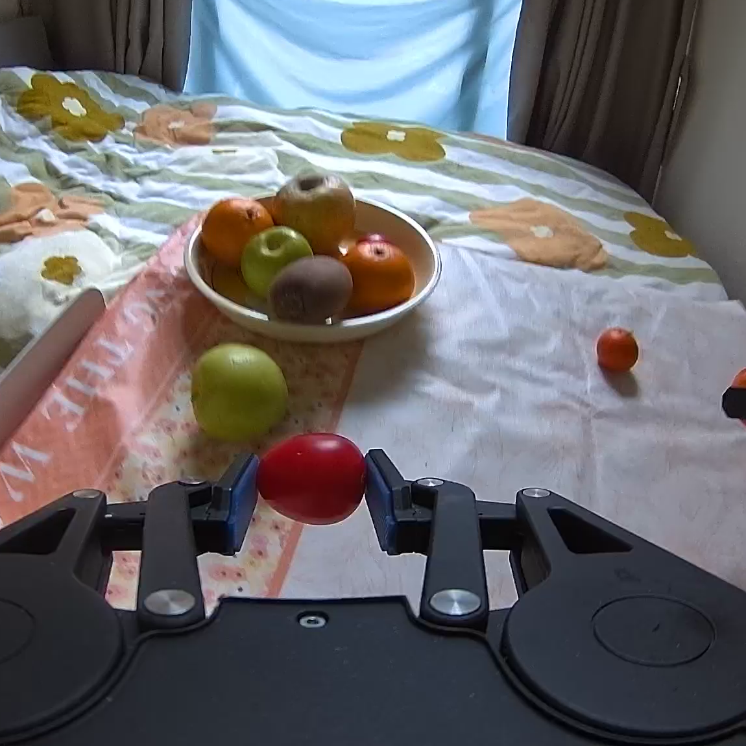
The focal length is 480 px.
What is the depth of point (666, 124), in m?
1.082
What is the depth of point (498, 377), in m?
0.325
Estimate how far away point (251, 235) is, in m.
0.361
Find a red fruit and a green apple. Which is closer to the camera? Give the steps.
Red fruit: pixel (313, 475), depth ≈ 13.6 cm
Green apple: pixel (237, 384), depth ≈ 25.5 cm
Comparison: 13.6 < 25.5
Answer: red fruit
